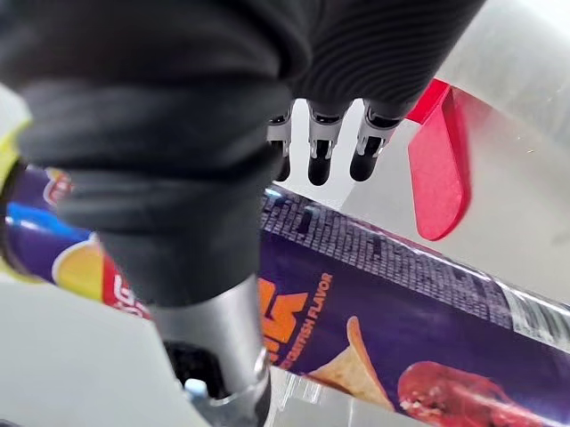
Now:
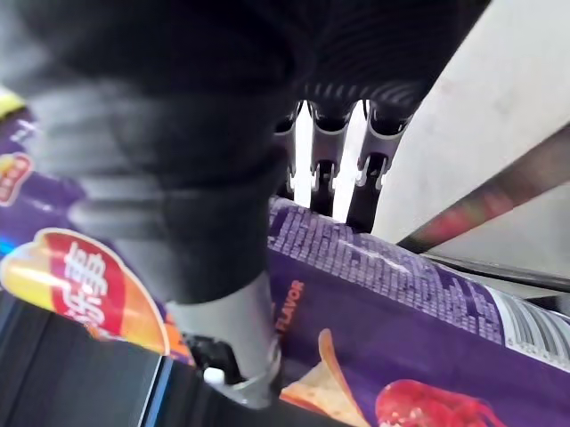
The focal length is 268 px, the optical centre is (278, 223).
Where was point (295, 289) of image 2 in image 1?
moved
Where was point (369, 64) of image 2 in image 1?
on the gripper
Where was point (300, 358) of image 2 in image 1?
moved
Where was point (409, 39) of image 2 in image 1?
on the gripper
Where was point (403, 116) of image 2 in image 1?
on the gripper
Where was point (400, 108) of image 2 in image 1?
on the gripper
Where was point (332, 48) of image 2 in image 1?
on the gripper
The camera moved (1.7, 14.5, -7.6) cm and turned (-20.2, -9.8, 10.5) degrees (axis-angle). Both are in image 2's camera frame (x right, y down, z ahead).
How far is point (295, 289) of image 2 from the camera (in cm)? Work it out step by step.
Same point in image 1: it moved, so can't triangulate
Depth ≈ 9.5 cm
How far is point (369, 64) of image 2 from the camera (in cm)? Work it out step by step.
Same point in image 1: it moves with the camera, so can't triangulate
Depth ≈ 6.9 cm
